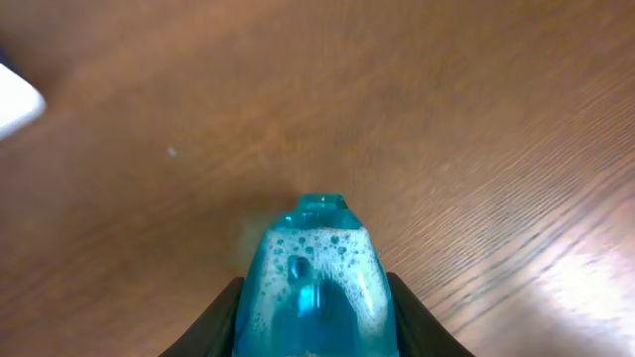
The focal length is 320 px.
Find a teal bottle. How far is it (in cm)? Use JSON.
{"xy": [316, 311], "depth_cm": 6.5}
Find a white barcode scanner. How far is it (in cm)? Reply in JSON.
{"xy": [23, 105], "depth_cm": 21.1}
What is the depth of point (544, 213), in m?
0.220
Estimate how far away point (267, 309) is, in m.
0.066
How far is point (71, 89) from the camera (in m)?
0.226
